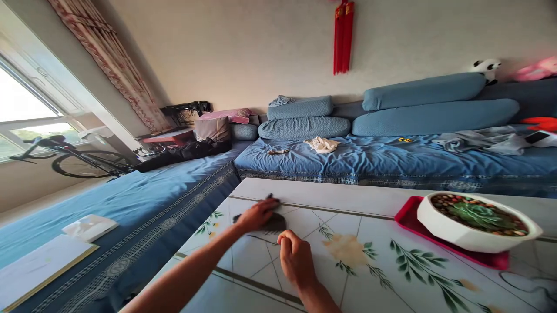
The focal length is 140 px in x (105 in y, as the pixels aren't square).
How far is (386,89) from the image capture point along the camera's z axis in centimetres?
103.3

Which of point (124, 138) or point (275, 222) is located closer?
point (275, 222)

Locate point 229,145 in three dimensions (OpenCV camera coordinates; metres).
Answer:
(-0.444, -0.137, 1.406)

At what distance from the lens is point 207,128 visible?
58.99 inches

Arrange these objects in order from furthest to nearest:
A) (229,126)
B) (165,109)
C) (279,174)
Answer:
(165,109)
(229,126)
(279,174)

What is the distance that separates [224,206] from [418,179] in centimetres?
103.6

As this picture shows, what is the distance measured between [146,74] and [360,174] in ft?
9.02

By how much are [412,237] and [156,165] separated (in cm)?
174.0

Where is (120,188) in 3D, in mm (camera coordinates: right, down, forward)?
(-1135, 327, 1017)

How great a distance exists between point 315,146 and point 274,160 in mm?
372

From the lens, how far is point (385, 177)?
2.625 feet

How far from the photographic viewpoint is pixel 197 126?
1.63 m

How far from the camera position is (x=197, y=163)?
1.17 meters

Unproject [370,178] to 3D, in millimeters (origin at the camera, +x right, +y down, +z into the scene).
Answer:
(603, 182, 828)

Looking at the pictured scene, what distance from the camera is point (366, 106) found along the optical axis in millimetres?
1111

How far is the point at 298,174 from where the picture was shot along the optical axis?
3.172 feet

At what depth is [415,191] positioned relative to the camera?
19.27 inches

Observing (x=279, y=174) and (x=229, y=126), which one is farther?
(x=229, y=126)

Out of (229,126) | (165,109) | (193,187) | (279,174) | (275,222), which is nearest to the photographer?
(275,222)

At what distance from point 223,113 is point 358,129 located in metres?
1.37

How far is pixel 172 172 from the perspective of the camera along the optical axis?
1089 millimetres

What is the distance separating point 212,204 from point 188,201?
186mm

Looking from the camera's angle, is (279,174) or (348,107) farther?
(348,107)
